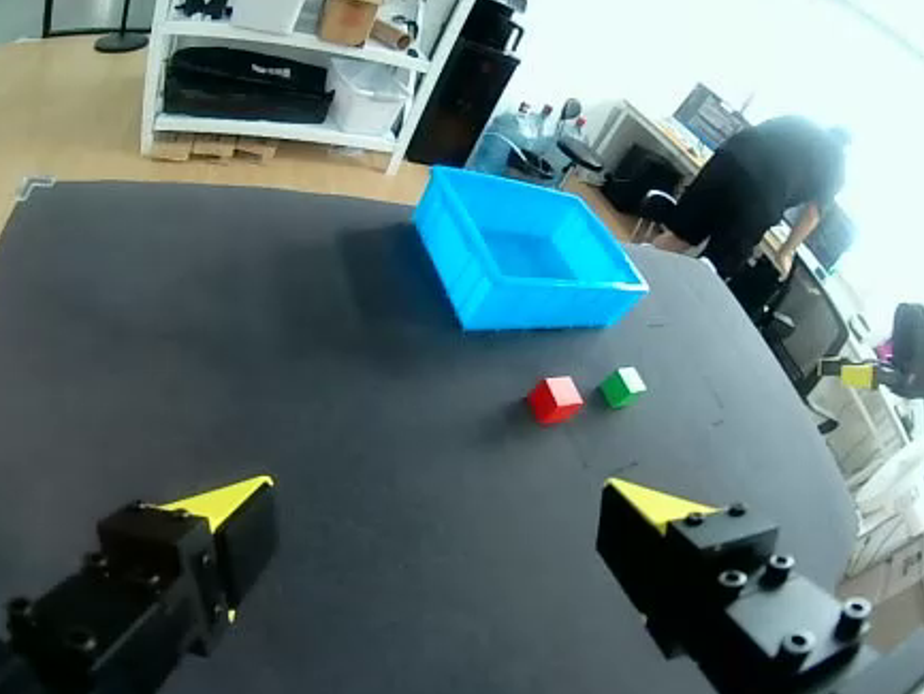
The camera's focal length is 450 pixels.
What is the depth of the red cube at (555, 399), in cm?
38.3
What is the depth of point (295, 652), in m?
0.188
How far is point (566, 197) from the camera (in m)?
0.538
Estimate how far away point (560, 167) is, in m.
2.356
